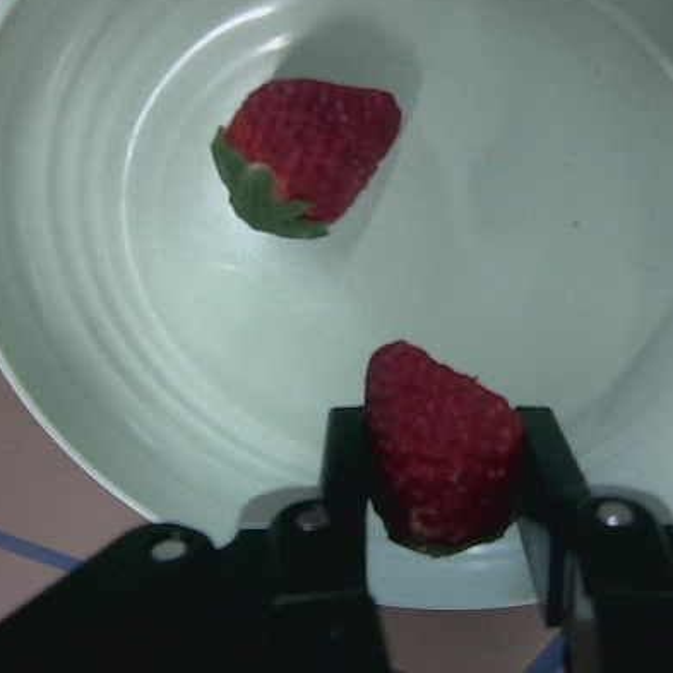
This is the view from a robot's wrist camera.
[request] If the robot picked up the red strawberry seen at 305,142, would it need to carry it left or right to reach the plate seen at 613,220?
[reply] right
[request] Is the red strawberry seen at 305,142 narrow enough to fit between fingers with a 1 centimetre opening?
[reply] no
